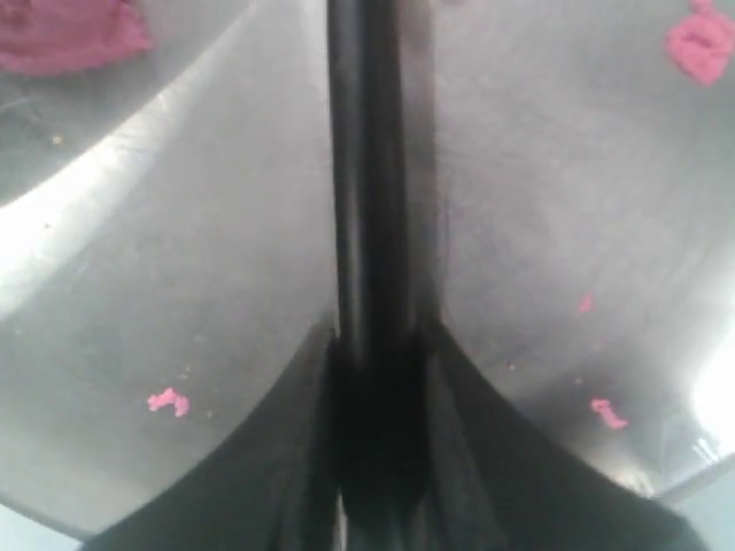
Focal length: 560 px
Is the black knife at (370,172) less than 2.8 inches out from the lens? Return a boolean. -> False
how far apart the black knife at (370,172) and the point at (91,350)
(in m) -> Around 0.072 meters.
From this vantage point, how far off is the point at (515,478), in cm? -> I'd estimate 6.7 centimeters.
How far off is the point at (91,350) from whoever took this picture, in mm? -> Approximately 123 millimeters.
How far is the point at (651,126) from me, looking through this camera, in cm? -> Maybe 10.9 centimeters.
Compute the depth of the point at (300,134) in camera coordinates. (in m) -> Roughly 0.113 meters.
